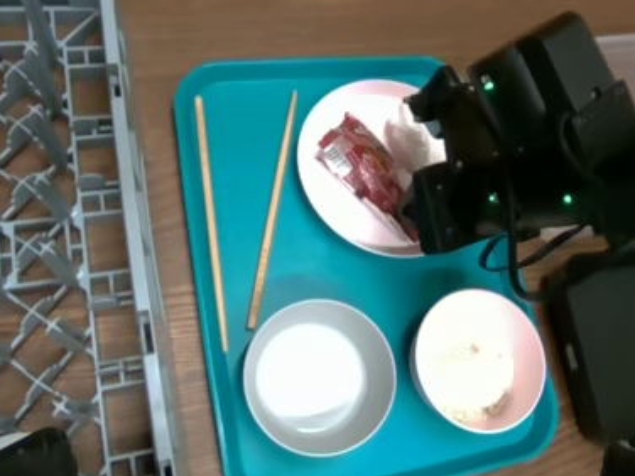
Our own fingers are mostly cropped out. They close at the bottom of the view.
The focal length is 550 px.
The off-center distance of the teal tray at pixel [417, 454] from the gripper centerline is 6.8 centimetres to the right.
The off-center distance of the bowl at pixel [321, 373] from the gripper centerline is 1.5 centimetres to the left.
